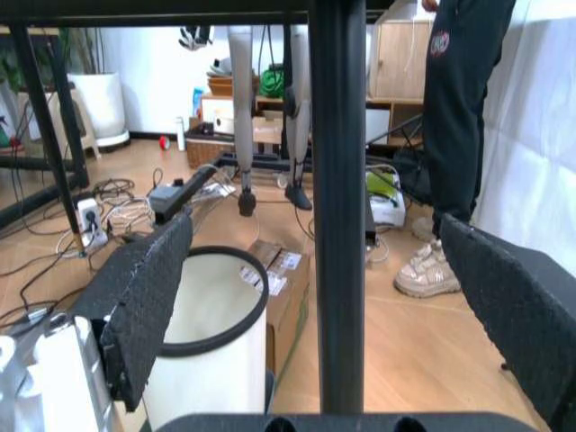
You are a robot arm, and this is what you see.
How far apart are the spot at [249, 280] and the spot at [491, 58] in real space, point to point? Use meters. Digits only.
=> 0.972
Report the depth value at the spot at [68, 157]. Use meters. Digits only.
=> 2.073
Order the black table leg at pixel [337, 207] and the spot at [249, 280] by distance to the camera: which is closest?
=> black table leg at pixel [337, 207]
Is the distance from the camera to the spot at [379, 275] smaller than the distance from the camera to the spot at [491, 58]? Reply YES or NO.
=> NO
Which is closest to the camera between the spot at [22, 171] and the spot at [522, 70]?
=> spot at [522, 70]
